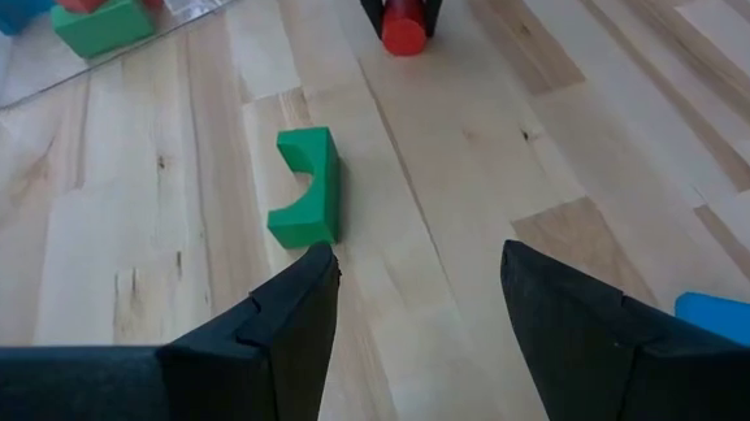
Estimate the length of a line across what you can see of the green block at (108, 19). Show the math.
Physical size ≈ 6.3 cm
Opposite edges: (60, 36), (144, 8)
Size in pixels = √((144 − 60)² + (36 − 8)²) = 89 px
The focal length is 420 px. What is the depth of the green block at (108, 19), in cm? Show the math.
Distance from the camera = focal length × physical size ÷ size in pixels = 420 × 6.3 ÷ 89 = 29.7 cm
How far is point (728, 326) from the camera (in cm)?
17.5
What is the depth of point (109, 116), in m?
0.303
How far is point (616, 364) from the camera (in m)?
0.062
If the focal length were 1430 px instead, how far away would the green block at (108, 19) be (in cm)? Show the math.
Distance from the camera = focal length × physical size ÷ size in pixels = 1430 × 6.3 ÷ 89 = 101.2 cm
